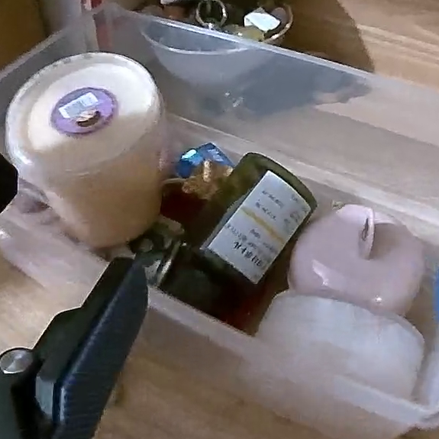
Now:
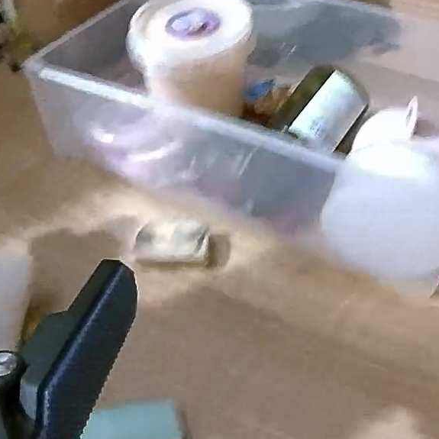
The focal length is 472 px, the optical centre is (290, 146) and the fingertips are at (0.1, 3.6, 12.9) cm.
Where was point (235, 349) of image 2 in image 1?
out of view
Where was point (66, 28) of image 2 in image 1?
out of view
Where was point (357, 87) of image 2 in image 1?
[299, 187]
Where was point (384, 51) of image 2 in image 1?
[352, 96]
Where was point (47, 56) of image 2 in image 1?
out of view
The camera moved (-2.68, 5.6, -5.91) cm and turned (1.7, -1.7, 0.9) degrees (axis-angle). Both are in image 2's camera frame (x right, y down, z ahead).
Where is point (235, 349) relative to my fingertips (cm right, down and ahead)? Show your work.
Same point in image 1: out of view, so can't triangulate
Depth ≈ 20.0 cm
Right of the camera ≈ -2.5 cm
Down from the camera ≈ 9.2 cm
From the fingertips = (right, down, depth) - fingertips = (-2.5, 9.2, 20.0) - (0.1, 3.6, 12.9) = (-2.6, 5.6, 7.1) cm
Would closing now pinch that exact spot? no
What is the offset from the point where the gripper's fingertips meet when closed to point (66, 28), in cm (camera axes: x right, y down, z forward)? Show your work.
Same point in image 1: out of view, so can't triangulate
Depth ≈ 30.3 cm
Right of the camera ≈ -16.1 cm
Down from the camera ≈ -8.4 cm
From the fingertips = (right, down, depth) - fingertips = (-16.1, -8.4, 30.3) - (0.1, 3.6, 12.9) = (-16.2, -12.0, 17.4) cm
Would closing now pinch that exact spot? no
